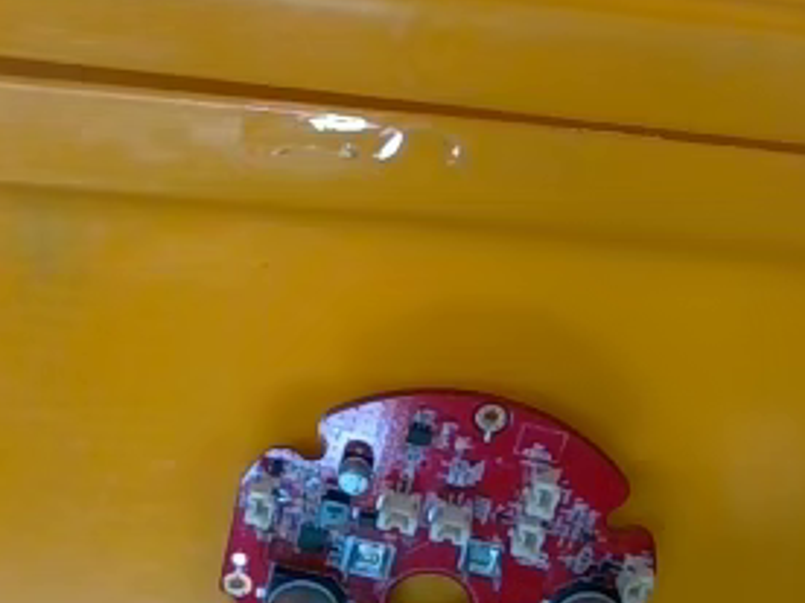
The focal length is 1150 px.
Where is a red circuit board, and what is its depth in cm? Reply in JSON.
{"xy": [473, 490], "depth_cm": 23.9}
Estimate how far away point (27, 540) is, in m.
0.25
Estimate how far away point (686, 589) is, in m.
0.27
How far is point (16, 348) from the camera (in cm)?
23.6
